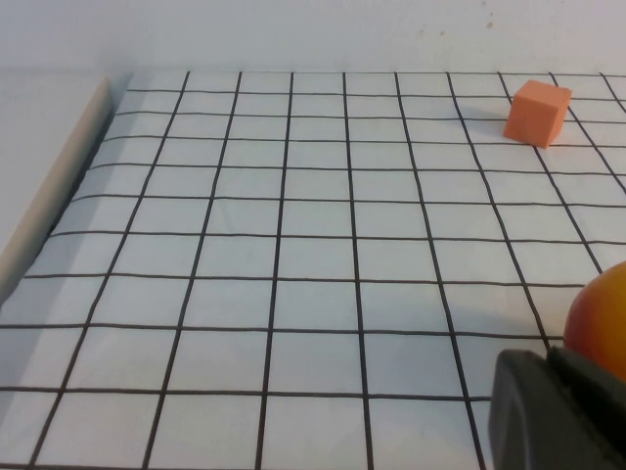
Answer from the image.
- which nearer the orange fruit vs the orange cube: The orange fruit
- width (the orange cube): 4.2 cm
